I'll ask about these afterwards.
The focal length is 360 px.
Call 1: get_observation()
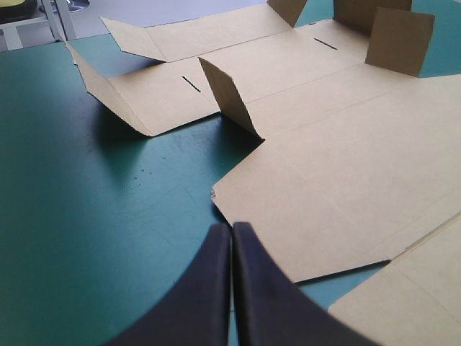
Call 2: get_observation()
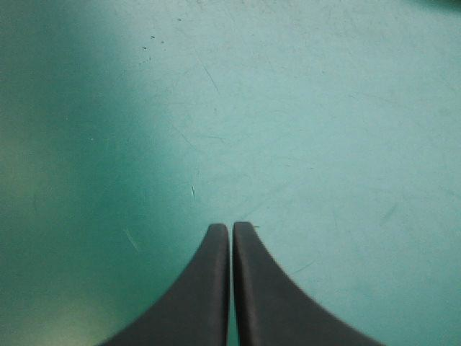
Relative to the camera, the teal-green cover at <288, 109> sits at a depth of 29.3 centimetres.
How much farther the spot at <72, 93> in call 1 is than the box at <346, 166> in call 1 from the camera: 13.4 centimetres.
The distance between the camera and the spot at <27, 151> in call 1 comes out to 43.2 centimetres.
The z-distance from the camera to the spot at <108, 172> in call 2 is 27.5 centimetres.
